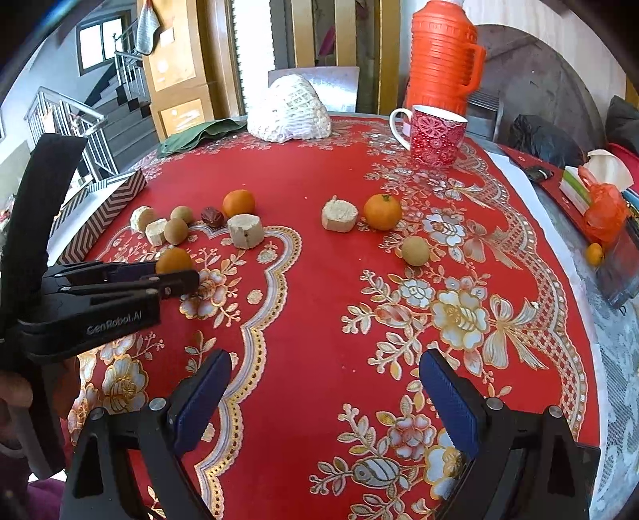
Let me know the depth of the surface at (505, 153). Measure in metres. Its depth is about 0.408 metres.
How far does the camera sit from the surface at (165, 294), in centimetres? Approximately 14.5 centimetres.
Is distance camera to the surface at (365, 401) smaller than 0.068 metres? No.
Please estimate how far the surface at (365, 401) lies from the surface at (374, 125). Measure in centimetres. That's roughly 52.4 centimetres.
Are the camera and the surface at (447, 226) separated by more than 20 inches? No.
